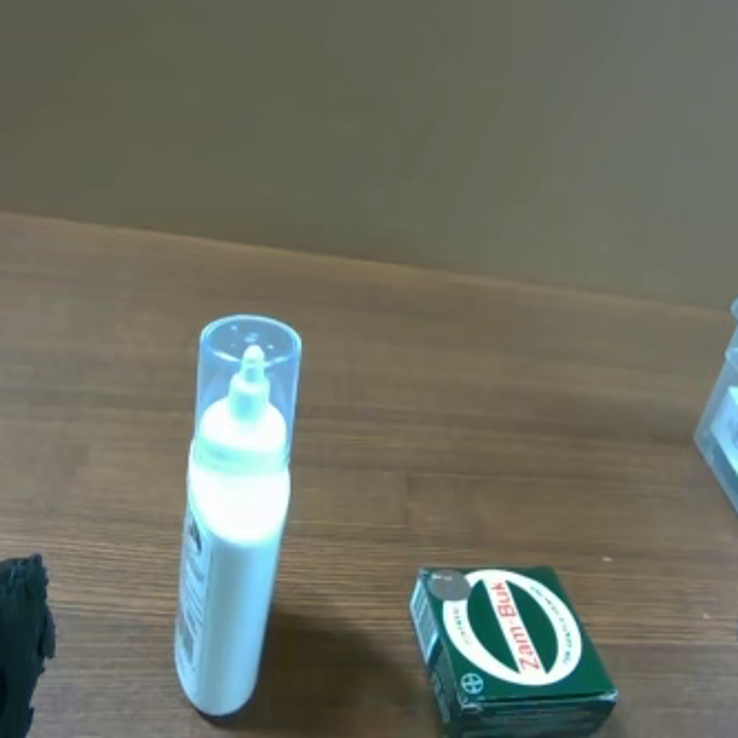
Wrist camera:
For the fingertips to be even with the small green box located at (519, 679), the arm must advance 11.0 cm.
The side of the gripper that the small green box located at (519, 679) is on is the right.
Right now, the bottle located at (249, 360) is 11.0 cm from the gripper tips.
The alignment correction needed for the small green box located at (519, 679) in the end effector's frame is 4.4 cm right and 15.3 cm down.
